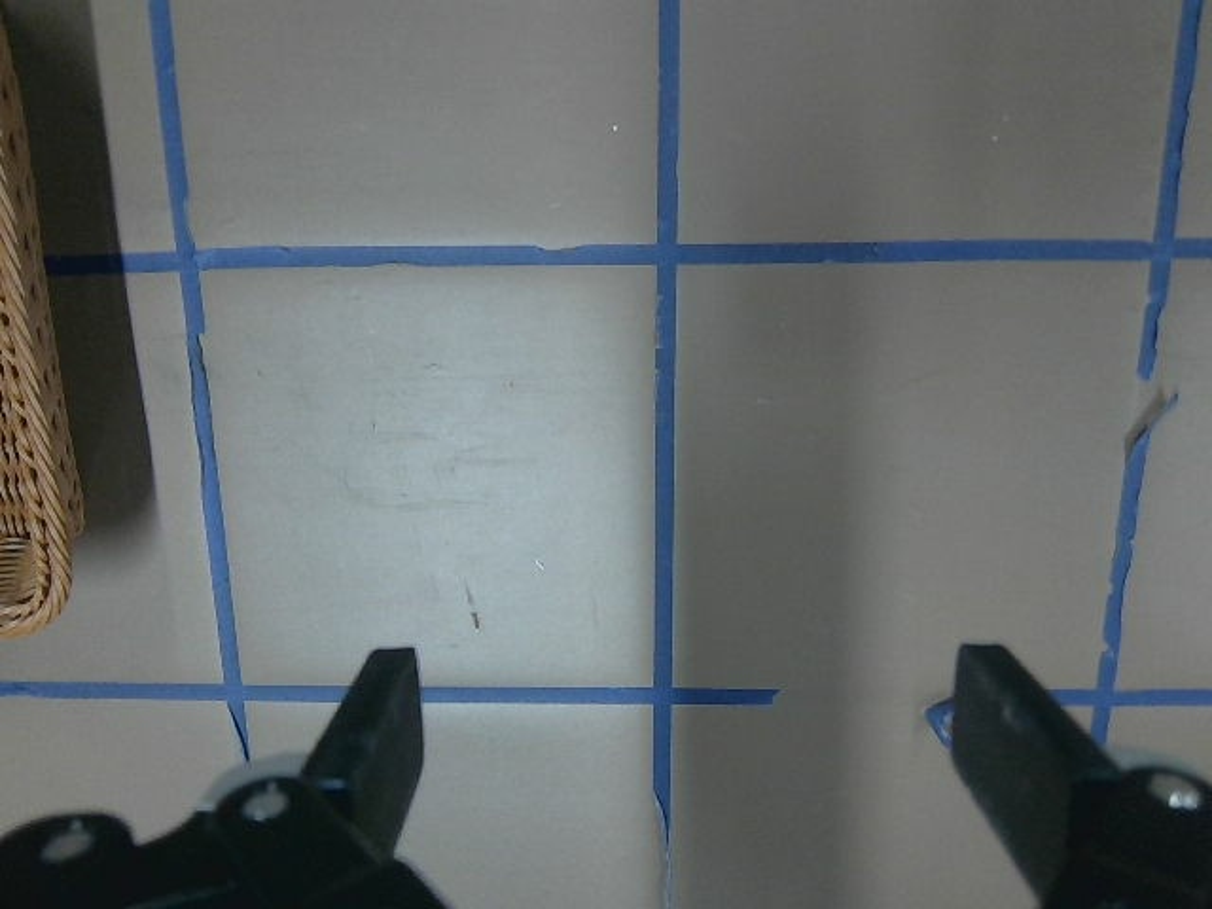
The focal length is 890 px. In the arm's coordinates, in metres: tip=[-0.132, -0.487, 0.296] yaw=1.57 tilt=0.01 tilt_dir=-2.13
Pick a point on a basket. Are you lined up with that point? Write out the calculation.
Basket: at (40, 481)
Going straight down, the gripper lands at: (662, 410)
Error right in the image ≈ -0.284 m
Error up in the image ≈ -0.019 m
Image right, in the arm's axes = (cos(yaw), sin(yaw)) = (cos(1.57), sin(1.57)) = (0.001, 1.000)
Image up, in the arm's axes = (-sin(yaw), cos(yaw)) = (-1.000, 0.001)
Move = error right · image right + error up · image up = -0.284 · (0.001, 1.000) + (-0.019) · (-1.000, 0.001) = (0.019, -0.284) m
New position = tip + move = (-0.132, -0.487) + (0.019, -0.284) = (-0.113, -0.771) m
Length of the move = √(0.019² + (-0.284)²) = 0.285 m
Lined up (within 0.02 m)? 0.285 ≥ 0.02, so no
